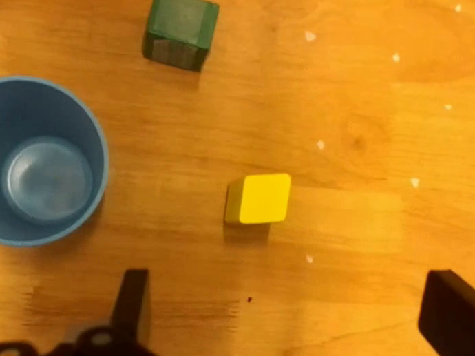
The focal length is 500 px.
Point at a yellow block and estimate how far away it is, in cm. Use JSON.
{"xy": [265, 198], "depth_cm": 30.4}
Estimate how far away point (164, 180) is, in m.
0.331
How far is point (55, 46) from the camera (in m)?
0.323
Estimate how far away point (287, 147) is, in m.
0.342
